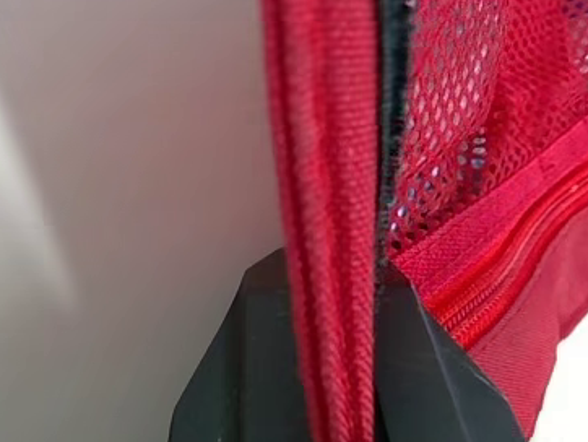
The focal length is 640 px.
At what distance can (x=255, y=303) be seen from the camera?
7.1 centimetres

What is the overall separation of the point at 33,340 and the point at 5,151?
23 millimetres

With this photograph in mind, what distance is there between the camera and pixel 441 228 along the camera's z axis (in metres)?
0.109

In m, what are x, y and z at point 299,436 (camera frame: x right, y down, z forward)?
(0.001, 0.020, 0.060)

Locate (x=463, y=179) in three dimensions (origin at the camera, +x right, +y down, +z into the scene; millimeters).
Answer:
(31, -7, 118)

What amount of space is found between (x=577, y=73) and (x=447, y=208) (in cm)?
7.6

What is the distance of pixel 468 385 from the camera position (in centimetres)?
6.6

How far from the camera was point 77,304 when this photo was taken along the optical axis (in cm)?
7.8

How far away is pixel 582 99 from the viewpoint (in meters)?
0.165

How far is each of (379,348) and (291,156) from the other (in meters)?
0.023

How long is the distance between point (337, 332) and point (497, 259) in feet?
0.232

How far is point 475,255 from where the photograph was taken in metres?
0.115

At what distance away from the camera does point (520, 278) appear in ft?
0.420

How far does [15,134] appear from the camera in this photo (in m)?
0.076

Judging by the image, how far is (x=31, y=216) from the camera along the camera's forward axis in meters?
0.076

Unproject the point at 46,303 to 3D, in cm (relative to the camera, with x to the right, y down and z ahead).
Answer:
(-3.0, 1.0, 7.6)
